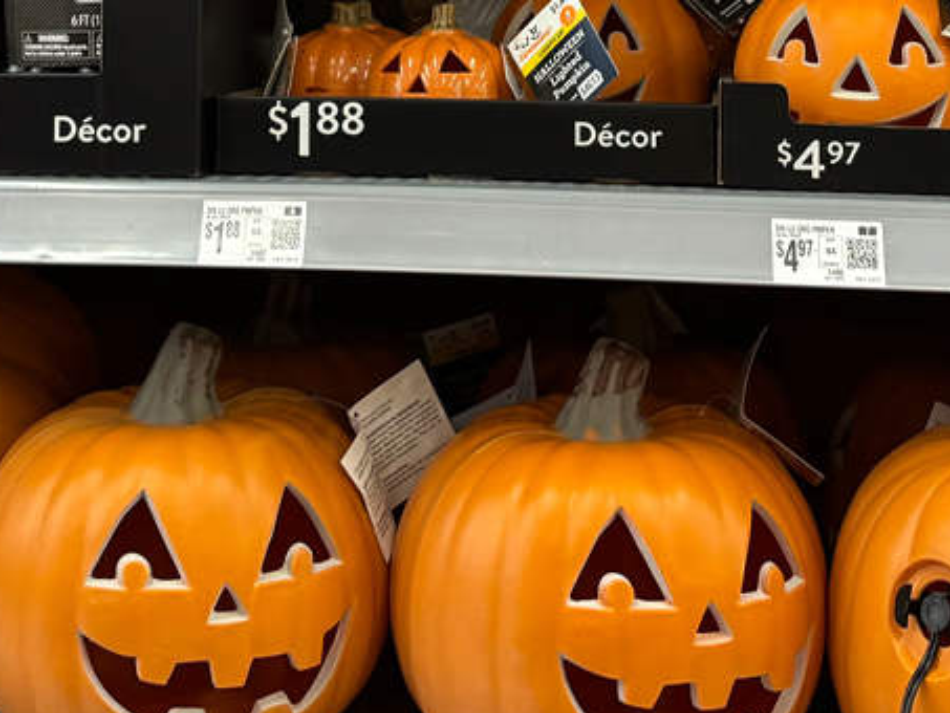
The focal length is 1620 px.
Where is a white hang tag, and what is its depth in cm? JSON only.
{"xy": [764, 433], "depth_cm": 93.7}
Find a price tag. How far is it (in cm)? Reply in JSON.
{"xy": [829, 252], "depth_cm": 77.0}
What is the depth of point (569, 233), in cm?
77.8
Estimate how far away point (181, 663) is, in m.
0.853
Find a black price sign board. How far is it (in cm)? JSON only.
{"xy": [470, 139], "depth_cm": 80.9}
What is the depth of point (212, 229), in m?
0.787
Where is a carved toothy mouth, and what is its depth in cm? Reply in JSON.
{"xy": [206, 693], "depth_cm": 85.7}
